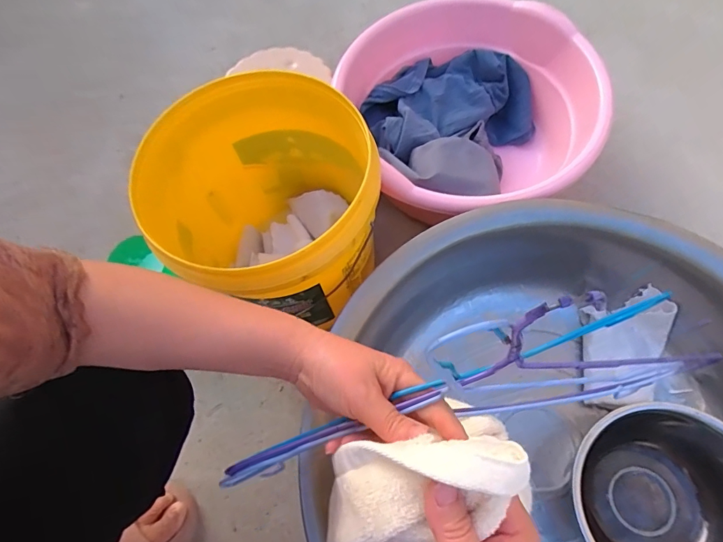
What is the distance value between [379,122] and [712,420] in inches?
23.70

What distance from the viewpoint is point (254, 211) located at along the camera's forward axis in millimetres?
690

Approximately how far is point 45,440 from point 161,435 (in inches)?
4.15

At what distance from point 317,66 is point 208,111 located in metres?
0.243

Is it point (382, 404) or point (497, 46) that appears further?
point (497, 46)

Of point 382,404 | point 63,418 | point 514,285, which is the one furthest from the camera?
point 514,285

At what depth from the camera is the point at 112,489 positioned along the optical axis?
1.518 feet

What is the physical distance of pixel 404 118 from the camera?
66.2 cm

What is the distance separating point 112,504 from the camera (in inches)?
18.13

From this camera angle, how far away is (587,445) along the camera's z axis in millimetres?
462

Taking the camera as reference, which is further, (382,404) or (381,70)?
(381,70)

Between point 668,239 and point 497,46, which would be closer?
point 668,239

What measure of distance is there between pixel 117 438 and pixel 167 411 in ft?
0.179

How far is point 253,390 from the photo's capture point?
2.054 ft

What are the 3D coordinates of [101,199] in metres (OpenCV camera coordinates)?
(-0.519, -0.142, 0.881)

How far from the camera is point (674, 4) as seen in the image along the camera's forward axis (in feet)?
2.643

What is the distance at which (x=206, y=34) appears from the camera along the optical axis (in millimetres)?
984

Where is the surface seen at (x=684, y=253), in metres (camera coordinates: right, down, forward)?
(0.386, -0.020, 0.487)

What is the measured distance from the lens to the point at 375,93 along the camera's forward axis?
2.267ft

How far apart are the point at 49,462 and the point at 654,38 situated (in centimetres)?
113.7

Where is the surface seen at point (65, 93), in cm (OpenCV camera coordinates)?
(-62.0, -37.2, 93.7)

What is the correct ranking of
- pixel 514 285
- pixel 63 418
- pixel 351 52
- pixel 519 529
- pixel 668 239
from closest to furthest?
pixel 519 529 → pixel 63 418 → pixel 668 239 → pixel 514 285 → pixel 351 52

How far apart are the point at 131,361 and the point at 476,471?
0.254 m
